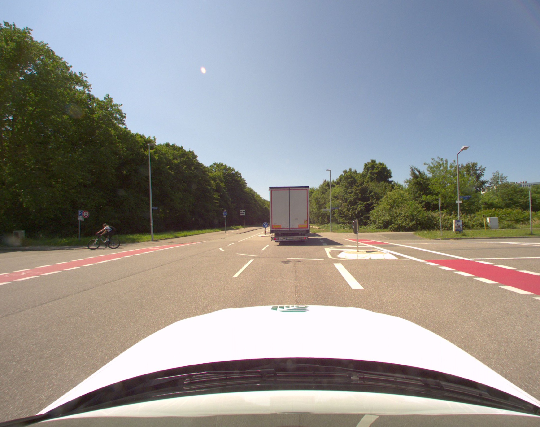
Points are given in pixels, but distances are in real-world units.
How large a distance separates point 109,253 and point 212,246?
5617 millimetres

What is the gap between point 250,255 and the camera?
34.5 ft

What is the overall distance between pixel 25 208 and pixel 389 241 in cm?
3379

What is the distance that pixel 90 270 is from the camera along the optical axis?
835cm

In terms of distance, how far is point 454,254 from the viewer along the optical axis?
339 inches

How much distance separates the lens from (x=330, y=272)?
257 inches

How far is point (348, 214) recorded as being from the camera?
1257 inches

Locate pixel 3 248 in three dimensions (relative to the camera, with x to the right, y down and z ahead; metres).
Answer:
(-21.05, 2.81, 19.87)

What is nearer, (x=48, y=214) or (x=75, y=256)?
(x=75, y=256)

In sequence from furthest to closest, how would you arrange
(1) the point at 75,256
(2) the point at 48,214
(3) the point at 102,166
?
(3) the point at 102,166 → (2) the point at 48,214 → (1) the point at 75,256

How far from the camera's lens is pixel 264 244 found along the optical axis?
1627 cm

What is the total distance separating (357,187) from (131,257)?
28.6 meters

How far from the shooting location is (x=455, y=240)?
14150mm

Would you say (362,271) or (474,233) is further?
(474,233)

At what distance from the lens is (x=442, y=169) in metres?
25.2

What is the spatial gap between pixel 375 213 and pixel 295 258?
855 inches

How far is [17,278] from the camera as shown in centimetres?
757

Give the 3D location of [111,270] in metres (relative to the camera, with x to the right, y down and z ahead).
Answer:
(-5.33, 1.92, 8.17)

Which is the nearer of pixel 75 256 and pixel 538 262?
pixel 538 262

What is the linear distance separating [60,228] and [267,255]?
2842 cm

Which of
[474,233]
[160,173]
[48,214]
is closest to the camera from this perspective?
[474,233]

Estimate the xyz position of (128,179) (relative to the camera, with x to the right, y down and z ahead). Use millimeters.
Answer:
(-20880, -4929, 35937)

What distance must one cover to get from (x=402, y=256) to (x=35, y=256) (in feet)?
62.3
